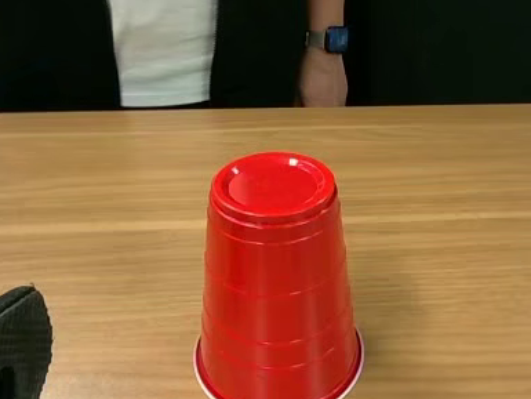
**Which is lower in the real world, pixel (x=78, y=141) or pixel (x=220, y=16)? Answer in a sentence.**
Pixel (x=78, y=141) is lower.

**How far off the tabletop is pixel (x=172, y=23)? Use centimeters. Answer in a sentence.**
Its height is 9 cm.

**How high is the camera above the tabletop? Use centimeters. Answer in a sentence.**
The camera is at 25 cm.

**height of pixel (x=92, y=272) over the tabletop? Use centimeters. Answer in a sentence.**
It's 0 cm up.

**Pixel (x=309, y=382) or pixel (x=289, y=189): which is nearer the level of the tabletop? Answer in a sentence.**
Pixel (x=309, y=382) is lower.

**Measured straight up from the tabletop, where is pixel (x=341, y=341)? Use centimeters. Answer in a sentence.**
Its height is 3 cm.

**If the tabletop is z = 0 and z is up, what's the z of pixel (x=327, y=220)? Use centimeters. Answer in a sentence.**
Its height is 10 cm.

